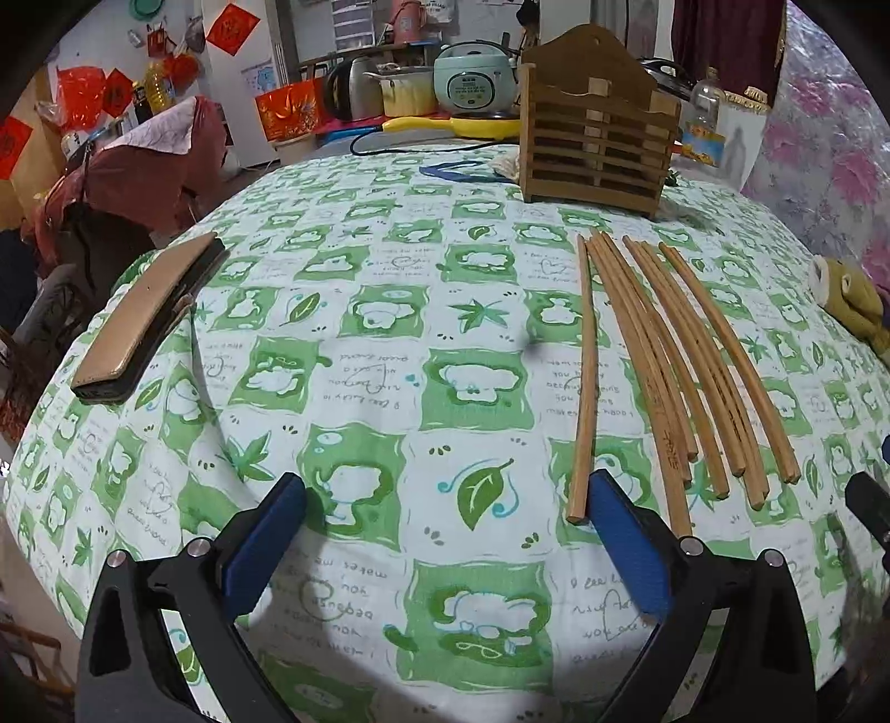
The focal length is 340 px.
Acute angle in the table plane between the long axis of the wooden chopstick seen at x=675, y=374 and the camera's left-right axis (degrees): 80
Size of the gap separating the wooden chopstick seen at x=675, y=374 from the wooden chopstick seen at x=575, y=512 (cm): 1
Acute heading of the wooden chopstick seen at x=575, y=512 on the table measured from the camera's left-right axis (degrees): 76
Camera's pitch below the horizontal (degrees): 47
